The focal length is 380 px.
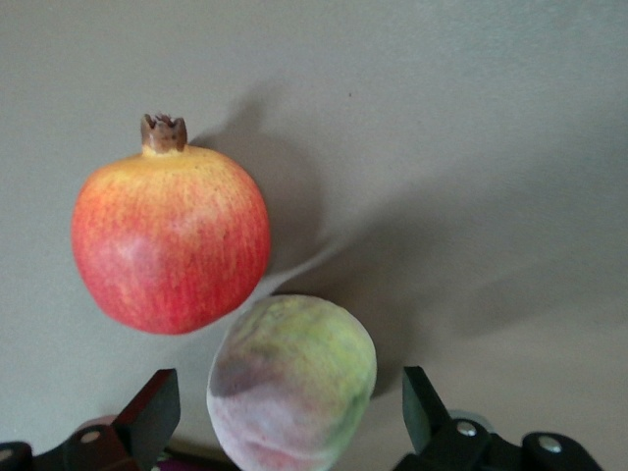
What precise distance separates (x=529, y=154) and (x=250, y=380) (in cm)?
14.2

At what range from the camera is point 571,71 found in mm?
142

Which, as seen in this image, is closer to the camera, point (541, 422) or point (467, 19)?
point (467, 19)

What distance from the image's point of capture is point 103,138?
192 millimetres

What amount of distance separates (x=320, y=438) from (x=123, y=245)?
0.325 ft

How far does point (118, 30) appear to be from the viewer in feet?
0.573

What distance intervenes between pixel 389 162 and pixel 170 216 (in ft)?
0.305

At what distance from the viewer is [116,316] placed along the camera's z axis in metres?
0.144

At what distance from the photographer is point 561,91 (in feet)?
0.475

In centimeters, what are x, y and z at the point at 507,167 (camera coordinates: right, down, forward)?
(7.9, -2.9, 15.6)

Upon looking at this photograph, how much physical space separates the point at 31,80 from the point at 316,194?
0.157 metres

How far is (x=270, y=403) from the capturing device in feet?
0.463

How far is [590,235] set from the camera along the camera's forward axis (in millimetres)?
156

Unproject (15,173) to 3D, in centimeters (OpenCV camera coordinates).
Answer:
(-16.7, -3.6, 20.9)

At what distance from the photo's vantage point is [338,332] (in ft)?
0.511

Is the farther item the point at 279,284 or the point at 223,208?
the point at 279,284

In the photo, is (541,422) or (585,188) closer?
(585,188)
